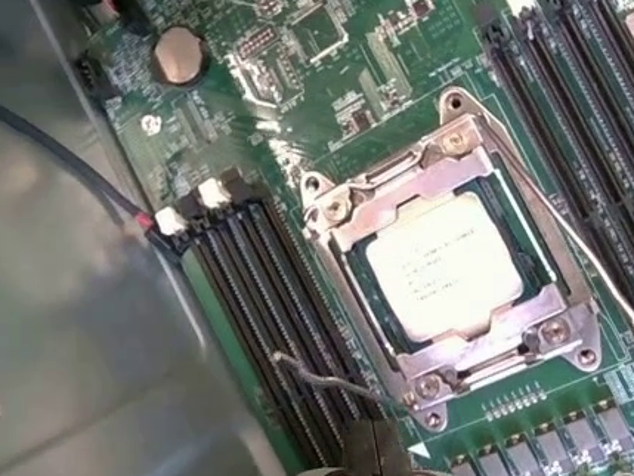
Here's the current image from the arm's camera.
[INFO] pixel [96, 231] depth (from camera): 0.20 metres
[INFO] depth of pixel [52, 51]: 0.23 metres
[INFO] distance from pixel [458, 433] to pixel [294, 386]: 0.06 metres
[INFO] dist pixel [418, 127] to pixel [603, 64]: 0.06 metres
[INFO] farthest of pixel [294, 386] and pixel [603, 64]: pixel [294, 386]
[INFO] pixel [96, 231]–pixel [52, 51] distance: 0.08 metres
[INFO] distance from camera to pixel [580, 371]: 0.19 metres
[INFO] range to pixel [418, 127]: 0.20 metres
